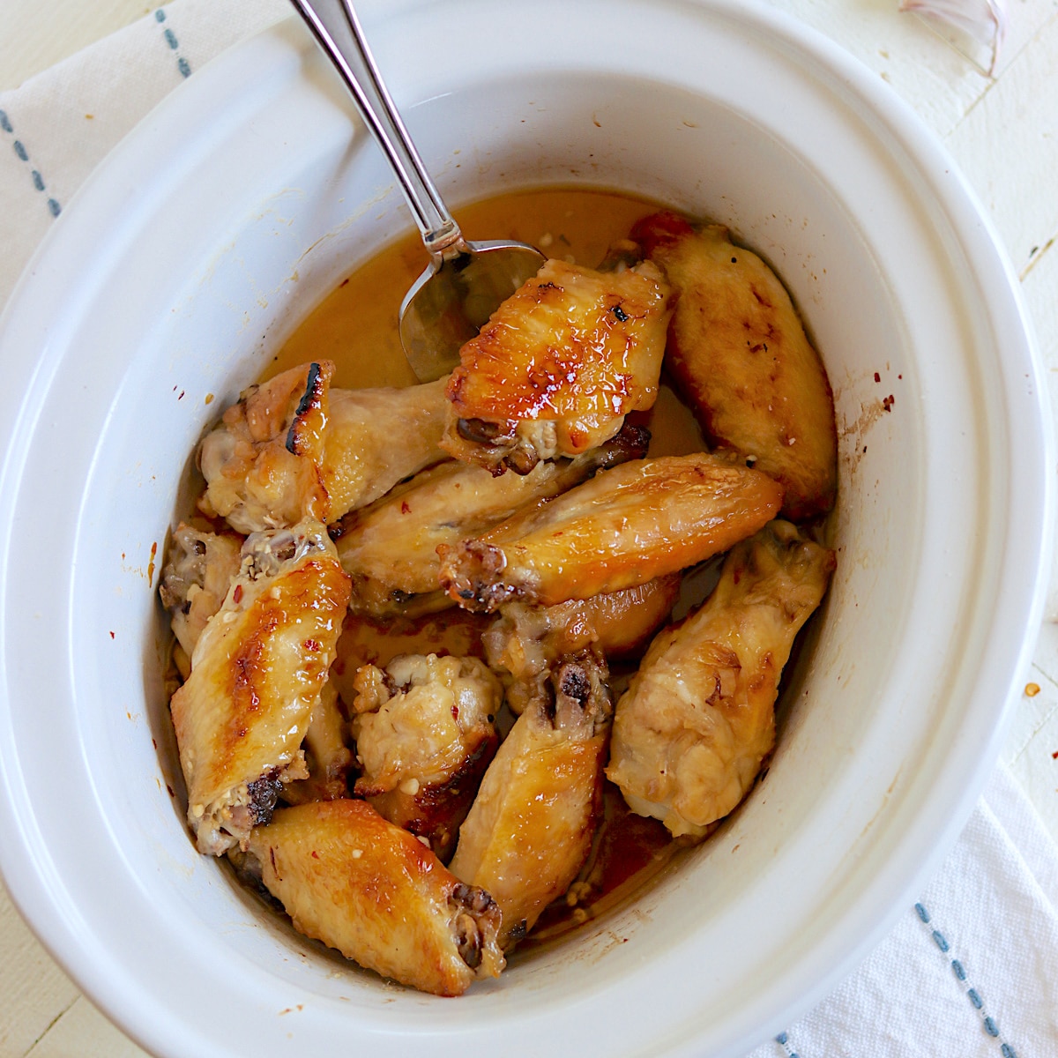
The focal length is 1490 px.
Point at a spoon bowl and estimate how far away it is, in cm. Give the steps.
Location: (459, 301)
Edges: (406, 355), (517, 242)
Size in pixels = √((517 − 406)² + (355 − 242)²) = 158 px
Physical size ≈ 4.4 cm
Depth = focal length × physical size / size in pixels = 1490 × 4.4 / 158 = 41.5 cm
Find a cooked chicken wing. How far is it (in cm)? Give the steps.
Location: (613, 532)
Edges: (441, 583), (778, 485)
Size in pixels = √((778 − 441)² + (583 − 485)²) = 351 px
Physical size ≈ 8.9 cm
Depth = focal length × physical size / size in pixels = 1490 × 8.9 / 351 = 37.8 cm
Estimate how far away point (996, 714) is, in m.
0.33
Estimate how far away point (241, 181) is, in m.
0.36
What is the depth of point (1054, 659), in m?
0.42
